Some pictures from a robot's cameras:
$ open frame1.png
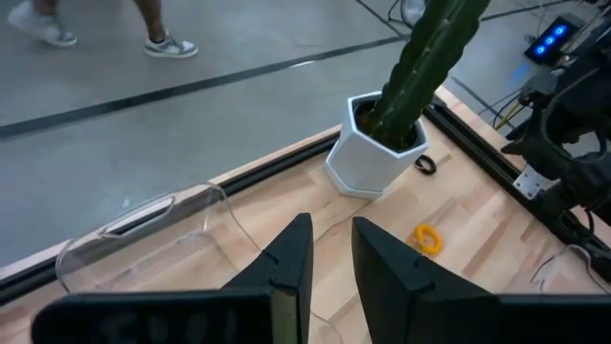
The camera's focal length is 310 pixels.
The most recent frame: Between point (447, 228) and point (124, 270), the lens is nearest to point (124, 270).
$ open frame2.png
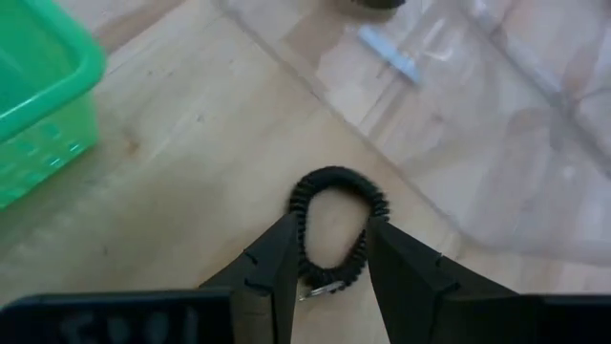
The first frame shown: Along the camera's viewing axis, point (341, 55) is 2.5m out.
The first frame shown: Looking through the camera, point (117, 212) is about 1.3m away.
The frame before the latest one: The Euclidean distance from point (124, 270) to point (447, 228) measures 0.5m.
